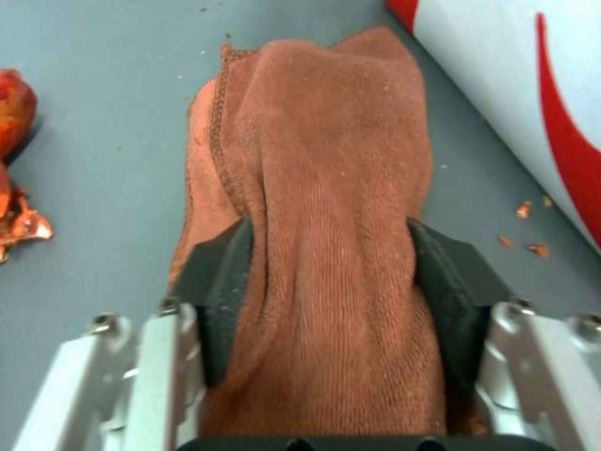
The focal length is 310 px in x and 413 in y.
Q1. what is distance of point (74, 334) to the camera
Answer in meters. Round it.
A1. The camera is separated from point (74, 334) by 0.11 meters.

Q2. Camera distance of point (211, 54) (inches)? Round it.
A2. Point (211, 54) sits 8 inches from the camera.

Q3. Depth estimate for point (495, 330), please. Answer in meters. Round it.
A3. From the lens, point (495, 330) is about 0.08 meters away.

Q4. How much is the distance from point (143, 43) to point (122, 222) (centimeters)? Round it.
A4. The real-world distance between point (143, 43) and point (122, 222) is approximately 13 centimeters.

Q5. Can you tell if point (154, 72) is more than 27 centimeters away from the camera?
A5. nope

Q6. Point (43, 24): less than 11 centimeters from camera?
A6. nope

